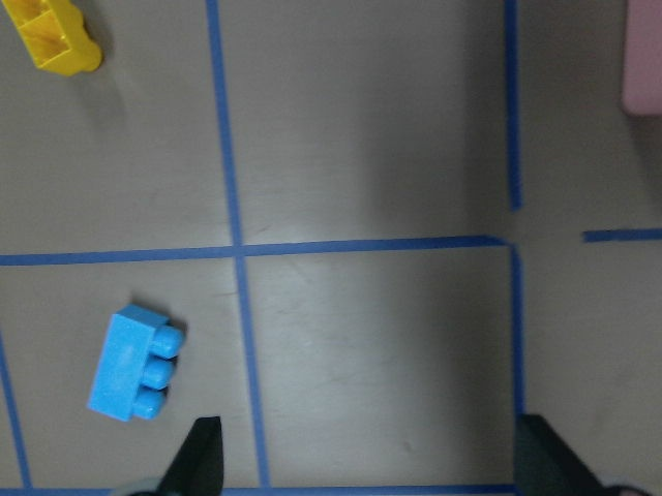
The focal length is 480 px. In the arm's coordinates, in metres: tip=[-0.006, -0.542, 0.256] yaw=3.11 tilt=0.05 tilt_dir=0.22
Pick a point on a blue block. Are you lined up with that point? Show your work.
Blue block: pixel (134, 369)
Going straight down, the gripper lands at: (366, 277)
Gap right in the image: about -0.203 m
Gap up in the image: about -0.075 m
Image right, in the arm's axes = (cos(yaw), sin(yaw)) = (cos(3.11), sin(3.11)) = (-1.000, 0.032)
Image up, in the arm's axes = (-sin(yaw), cos(yaw)) = (-0.032, -1.000)
Move = gap right * image right + gap up * image up = -0.203 * (-1.000, 0.032) + (-0.075) * (-0.032, -1.000) = (0.205, 0.069) m
Target = tip + move = (-0.006, -0.542) + (0.205, 0.069) = (0.199, -0.473) m
Length of the move = sqrt(0.205^2 + 0.069^2) = 0.216 m
Lined up (within 0.02 m)? 0.216 >= 0.02, so no
